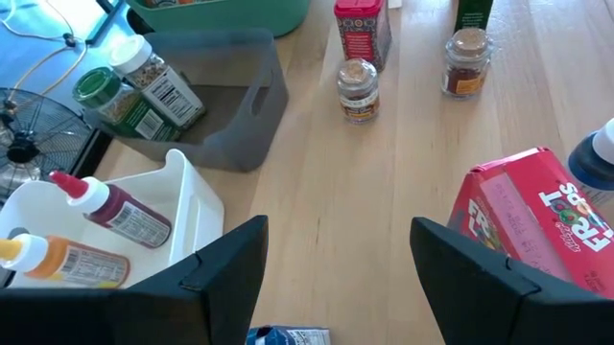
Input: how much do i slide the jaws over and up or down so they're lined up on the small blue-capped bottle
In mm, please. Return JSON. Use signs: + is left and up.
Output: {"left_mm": -159, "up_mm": 2}
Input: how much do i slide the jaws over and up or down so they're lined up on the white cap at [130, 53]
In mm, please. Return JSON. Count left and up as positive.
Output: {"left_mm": 192, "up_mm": 66}
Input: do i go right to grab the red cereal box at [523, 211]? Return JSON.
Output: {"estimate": true}
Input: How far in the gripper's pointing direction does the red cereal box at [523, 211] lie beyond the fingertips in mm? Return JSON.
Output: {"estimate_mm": 24}
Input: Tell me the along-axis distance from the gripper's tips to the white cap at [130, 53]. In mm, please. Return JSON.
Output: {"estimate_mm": 238}
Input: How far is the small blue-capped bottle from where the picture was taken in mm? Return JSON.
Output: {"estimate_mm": 185}
